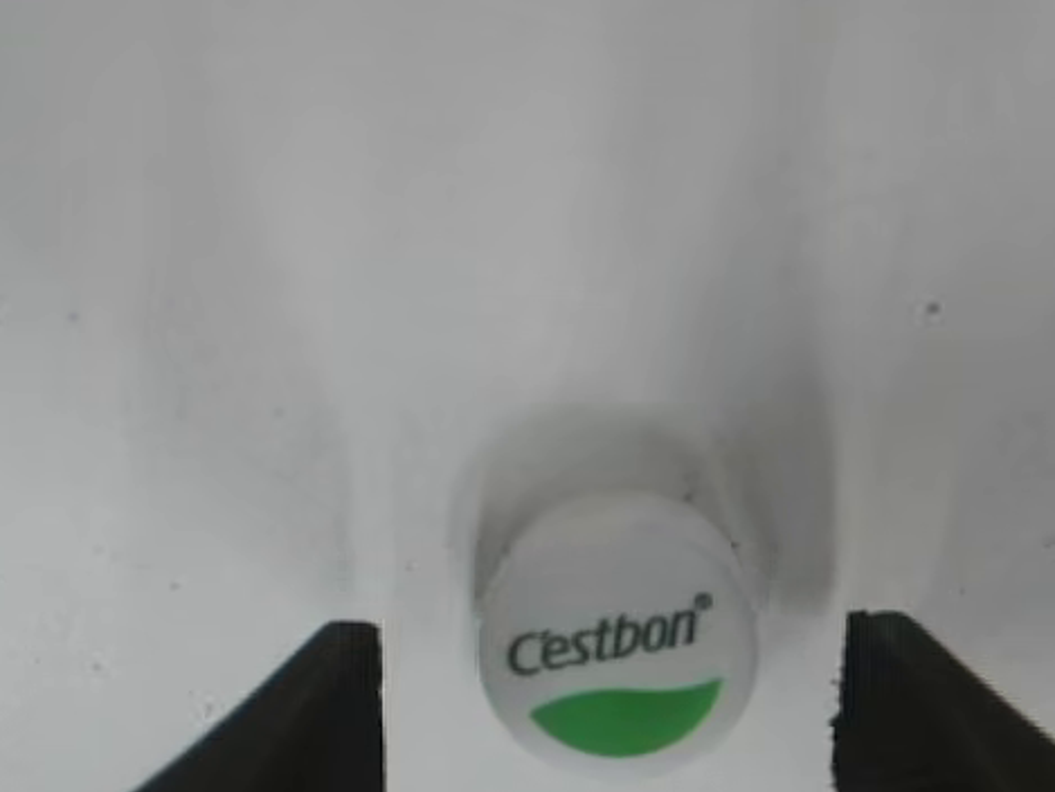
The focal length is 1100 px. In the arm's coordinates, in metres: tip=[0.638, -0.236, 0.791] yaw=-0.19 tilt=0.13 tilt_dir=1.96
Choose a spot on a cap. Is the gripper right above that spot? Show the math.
Cap: pixel (615, 628)
Spot straight below the gripper: (615, 701)
Error right in the picture ≈ -0.001 m
Error up in the picture ≈ 0.010 m
Picture right, in the arm's axes = (cos(yaw), sin(yaw)) = (cos(-0.19), sin(-0.19)) = (0.982, -0.189)
Picture up, in the arm's axes = (-sin(yaw), cos(yaw)) = (0.189, 0.982)
Move = error right × picture right + error up × picture up = -0.001 × (0.982, -0.189) + 0.010 × (0.189, 0.982) = (0.001, 0.010) m
New position = tip + move = (0.638, -0.236) + (0.001, 0.010) = (0.639, -0.226) m
Length of the move = √(0.001² + 0.010²) = 0.010 m
Lined up (within 0.02 m)? 0.010 < 0.02, so yes
